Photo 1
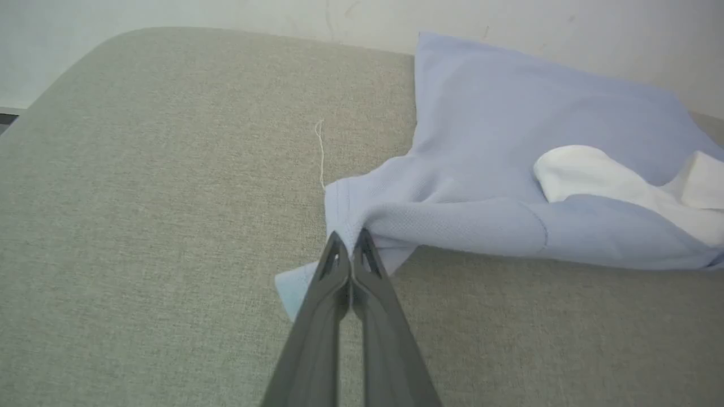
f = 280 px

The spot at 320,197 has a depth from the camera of two hundred ten millimetres.
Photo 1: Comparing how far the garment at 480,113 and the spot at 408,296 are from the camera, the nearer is the spot at 408,296.
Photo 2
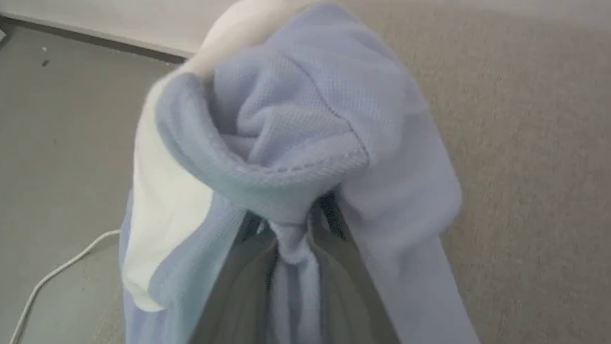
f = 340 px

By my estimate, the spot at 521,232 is two hundred forty millimetres from the camera.
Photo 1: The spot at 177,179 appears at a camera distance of two hundred eleven millimetres.
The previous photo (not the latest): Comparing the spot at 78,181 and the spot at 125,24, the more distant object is the spot at 125,24.
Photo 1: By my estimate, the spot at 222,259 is one hundred eighty millimetres from the camera.
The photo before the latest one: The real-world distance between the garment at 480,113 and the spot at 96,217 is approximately three hundred twenty-two millimetres.
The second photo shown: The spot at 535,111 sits two hundred ninety-eight millimetres from the camera.
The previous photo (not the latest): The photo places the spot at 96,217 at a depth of one hundred ninety-one millimetres.
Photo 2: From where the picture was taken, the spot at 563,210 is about two hundred forty-four millimetres away.
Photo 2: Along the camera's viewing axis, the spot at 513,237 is two hundred forty millimetres out.
